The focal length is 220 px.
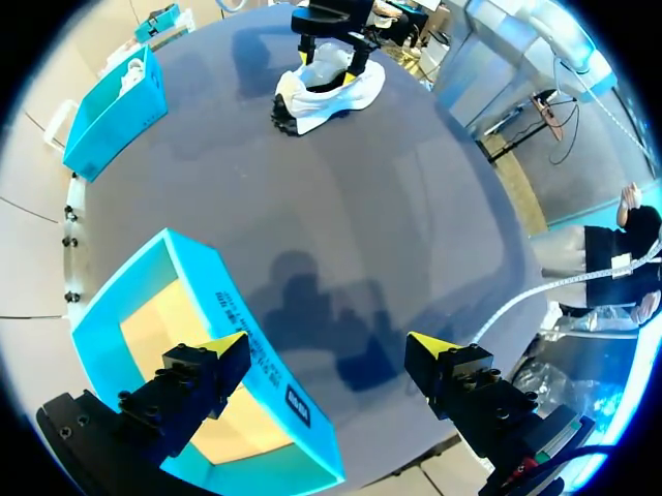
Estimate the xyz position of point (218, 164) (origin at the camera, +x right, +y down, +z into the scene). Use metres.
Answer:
(-0.204, -0.163, 0.344)

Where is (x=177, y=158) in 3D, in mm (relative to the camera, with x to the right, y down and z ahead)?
(-309, -193, 336)

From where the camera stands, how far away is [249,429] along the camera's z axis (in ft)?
0.91

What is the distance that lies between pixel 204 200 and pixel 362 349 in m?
0.37

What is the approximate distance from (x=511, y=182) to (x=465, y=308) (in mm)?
1862

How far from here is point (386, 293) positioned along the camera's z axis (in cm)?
34.4

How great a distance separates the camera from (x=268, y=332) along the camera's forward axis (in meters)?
0.31

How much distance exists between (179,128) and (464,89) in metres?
0.93

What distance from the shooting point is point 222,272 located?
0.30m

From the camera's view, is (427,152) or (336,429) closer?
(336,429)

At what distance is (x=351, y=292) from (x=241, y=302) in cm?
16.9

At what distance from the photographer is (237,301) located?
0.29 meters

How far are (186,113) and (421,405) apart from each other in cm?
81.1

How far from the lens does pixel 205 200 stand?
1.088 ft

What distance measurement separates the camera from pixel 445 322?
0.35 m

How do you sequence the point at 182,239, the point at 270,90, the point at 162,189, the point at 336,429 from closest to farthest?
the point at 182,239
the point at 336,429
the point at 162,189
the point at 270,90

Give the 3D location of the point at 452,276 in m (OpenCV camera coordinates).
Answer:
(0.232, 0.044, 0.364)

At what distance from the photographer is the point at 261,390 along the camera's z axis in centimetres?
18.5

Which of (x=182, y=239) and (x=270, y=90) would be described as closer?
(x=182, y=239)

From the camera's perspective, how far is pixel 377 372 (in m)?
0.32

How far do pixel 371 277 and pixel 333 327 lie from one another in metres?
0.10

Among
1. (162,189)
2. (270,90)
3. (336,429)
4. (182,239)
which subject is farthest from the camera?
(270,90)

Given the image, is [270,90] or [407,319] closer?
[407,319]
